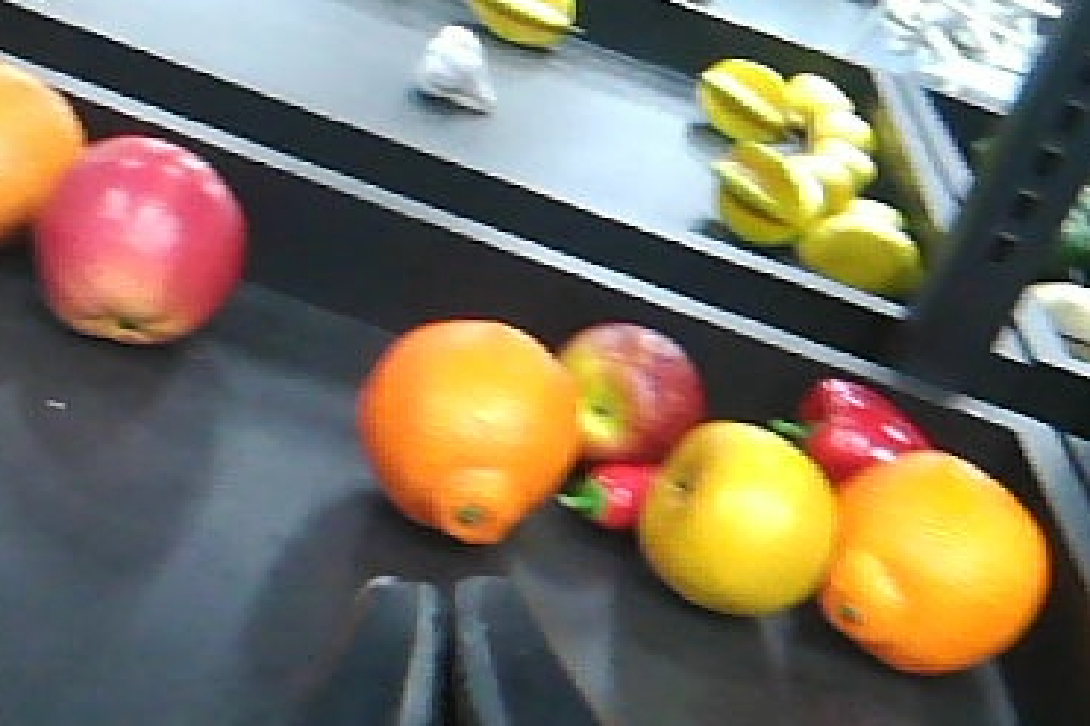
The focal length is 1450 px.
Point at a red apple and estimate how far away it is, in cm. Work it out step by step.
Pixel: (139, 239)
Edges: (82, 332), (198, 158)
Size in pixels = √((198 − 82)² + (332 − 158)²) = 209 px
Real size ≈ 9.7 cm
Depth = focal length × real size / size in pixels = 1450 × 9.7 / 209 = 67.3 cm
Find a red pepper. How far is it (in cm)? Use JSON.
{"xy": [615, 489], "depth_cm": 67.8}
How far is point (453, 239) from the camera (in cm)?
78.1
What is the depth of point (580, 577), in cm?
64.9
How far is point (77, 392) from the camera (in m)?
0.659
